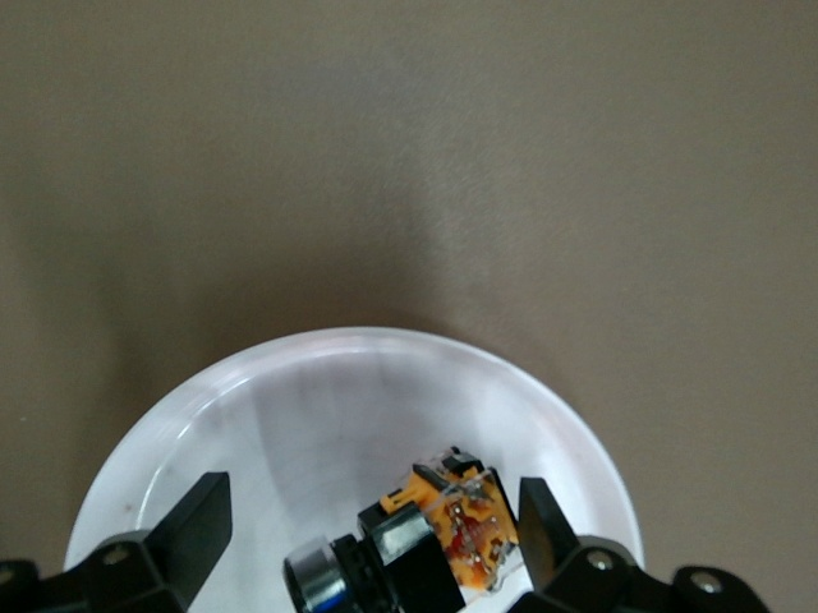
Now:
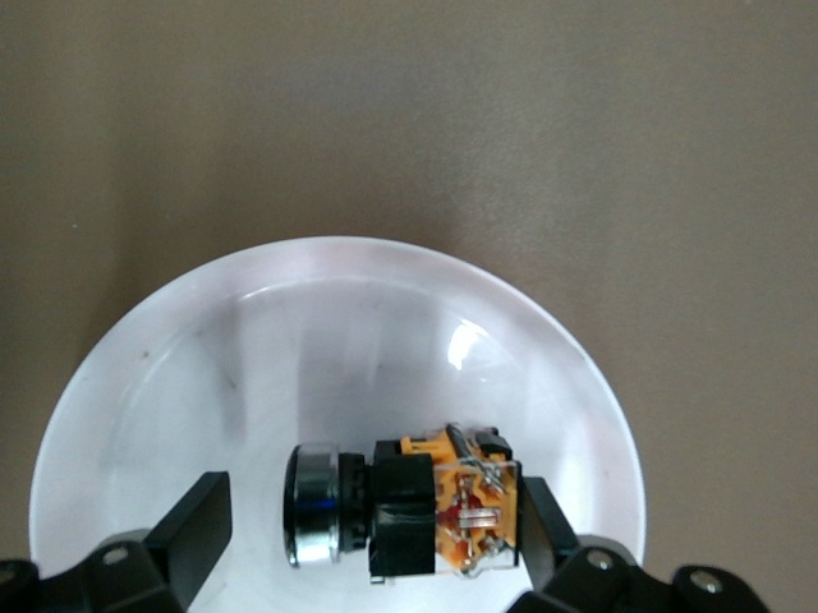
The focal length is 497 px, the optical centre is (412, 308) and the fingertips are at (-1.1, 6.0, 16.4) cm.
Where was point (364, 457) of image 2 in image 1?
[353, 535]
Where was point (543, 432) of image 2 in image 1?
[507, 436]
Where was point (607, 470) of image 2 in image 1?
[578, 453]
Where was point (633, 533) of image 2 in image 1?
[619, 505]
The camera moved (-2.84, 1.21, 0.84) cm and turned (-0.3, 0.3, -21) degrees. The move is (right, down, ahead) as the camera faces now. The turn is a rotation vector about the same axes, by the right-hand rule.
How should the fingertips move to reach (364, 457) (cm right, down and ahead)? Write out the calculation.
Match in image 1: (353, 535)
Lens distortion: small
With the camera's turn undone = (353, 535) rotated by (0.3, -0.3, 21) degrees = (274, 496)
Parallax in x = 274 - 364 = -90 px
Pixels from centre = 274 - 412 = -138 px
Depth = (focal length * move right - pixels from centre * move ahead) / parallax = (497 * (-2.84) - (-138) * 0.84) / (-90) = (-1411.48 - (-115.92)) / (-90) = -1295.56 / (-90) = 14.4 cm
Right of the camera = (x - centre x) * depth / focal length = (364 - 412) * 14.4 / 497 = -1.4 cm
Down from the camera = (y - centre y) * depth / focal length = (457 - 308) * 14.4 / 497 = 4.3 cm
From the fingertips = (right, down, depth) - fingertips = (-1.4, 4.3, 14.4) - (-1.1, 6.0, 16.4) = (-0.3, -1.7, -2.0) cm
Between the fingers? no
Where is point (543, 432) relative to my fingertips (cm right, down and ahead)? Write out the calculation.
Match in image 1: (507, 436)
Lens distortion: small
With the camera's turn undone = (507, 436) rotated by (0.3, -0.3, 21) degrees = (453, 458)
Parallax in x = 453 - 543 = -90 px
Pixels from centre = 453 - 412 = 41 px
Depth = (focal length * move right - pixels from centre * move ahead) / parallax = (497 * (-2.84) - 41 * 0.84) / (-90) = (-1411.48 - 34.44) / (-90) = -1445.92 / (-90) = 16.1 cm
Right of the camera = (x - centre x) * depth / focal length = (543 - 412) * 16.1 / 497 = 4.2 cm
Down from the camera = (y - centre y) * depth / focal length = (432 - 308) * 16.1 / 497 = 4.0 cm
From the fingertips = (right, down, depth) - fingertips = (4.2, 4.0, 16.1) - (-1.1, 6.0, 16.4) = (5.3, -2.0, -0.3) cm
Between the fingers? no
